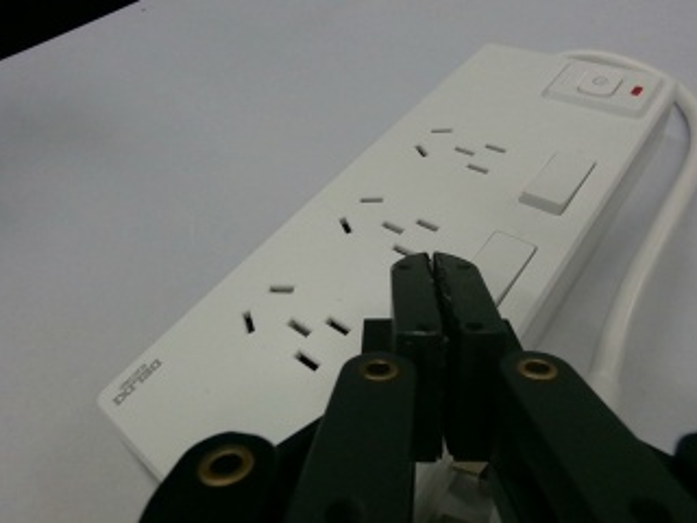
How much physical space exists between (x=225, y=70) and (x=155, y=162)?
91mm

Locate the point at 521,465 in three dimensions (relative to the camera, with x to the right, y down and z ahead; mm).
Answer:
(24, 28, 64)

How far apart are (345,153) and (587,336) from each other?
0.13 m

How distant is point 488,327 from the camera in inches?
2.94

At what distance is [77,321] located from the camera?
0.610 ft

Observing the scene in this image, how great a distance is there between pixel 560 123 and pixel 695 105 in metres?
0.07

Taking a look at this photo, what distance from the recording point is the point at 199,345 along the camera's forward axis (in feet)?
0.45

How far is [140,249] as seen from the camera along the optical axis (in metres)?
0.21

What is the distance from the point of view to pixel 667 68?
0.22 m

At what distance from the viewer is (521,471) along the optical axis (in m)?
0.06

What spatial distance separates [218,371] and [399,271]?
0.194 feet

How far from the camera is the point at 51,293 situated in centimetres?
19.9

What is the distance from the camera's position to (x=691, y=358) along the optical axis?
0.417 ft

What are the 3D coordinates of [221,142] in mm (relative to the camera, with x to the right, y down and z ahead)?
(-65, -61, 249)

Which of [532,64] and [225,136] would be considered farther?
[225,136]

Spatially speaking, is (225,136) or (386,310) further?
(225,136)

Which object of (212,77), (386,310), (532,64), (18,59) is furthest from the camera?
(18,59)

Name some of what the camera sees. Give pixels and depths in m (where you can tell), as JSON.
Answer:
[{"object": "red indicator", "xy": [637, 92], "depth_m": 0.168}, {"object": "rocker switch", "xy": [506, 262], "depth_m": 0.131}, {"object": "square button", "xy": [591, 81], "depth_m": 0.177}, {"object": "cord", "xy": [656, 229]}, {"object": "strip", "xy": [397, 249]}]
